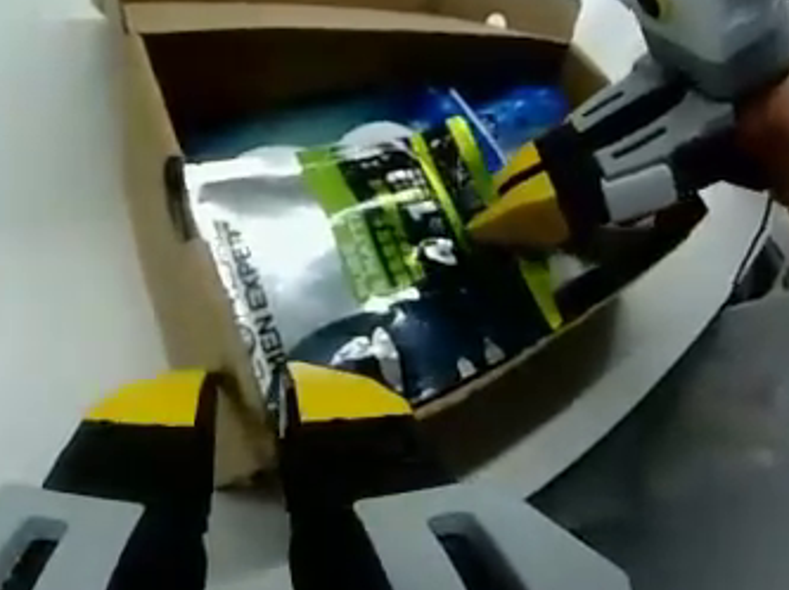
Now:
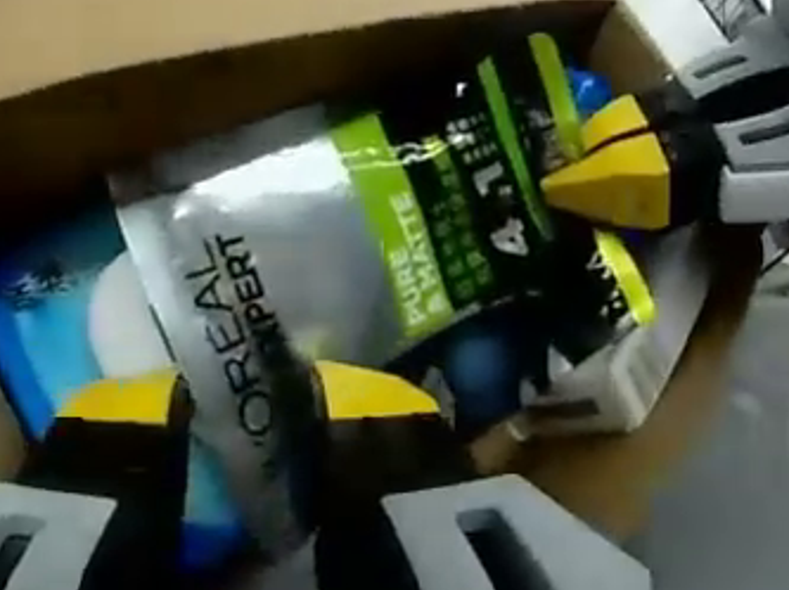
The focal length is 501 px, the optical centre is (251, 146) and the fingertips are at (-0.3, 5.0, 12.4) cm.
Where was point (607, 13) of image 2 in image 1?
[564, 52]
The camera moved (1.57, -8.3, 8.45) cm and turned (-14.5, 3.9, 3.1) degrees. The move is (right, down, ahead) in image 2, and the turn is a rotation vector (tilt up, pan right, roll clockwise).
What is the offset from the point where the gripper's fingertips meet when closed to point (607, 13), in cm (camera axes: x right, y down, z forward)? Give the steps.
Same point in image 1: (564, 52)
Lens distortion: significant, but it mostly cancels in the depth
With the camera's turn undone = (564, 52) rotated by (14.5, -3.9, -3.1) degrees = (534, -99)
Disparity in y = -99 − 13 = -112 px
Pixels from centre = -99 − 146 = -245 px
Depth = (focal length × move down − pixels from centre × move ahead) ÷ disparity = (501 × (-8.3) − (-245) × 8.45) ÷ (-112) = (-4158.3 − (-2070.25)) ÷ (-112) = -2088.05 ÷ (-112) = 18.6 cm
Right of the camera ≈ 16.8 cm
Down from the camera ≈ -6.3 cm
From the fingertips = (right, down, depth) − fingertips = (16.8, -6.3, 18.6) − (-0.3, 5.0, 12.4) = (17.1, -11.3, 6.2) cm
Would closing now pinch that exact spot? no
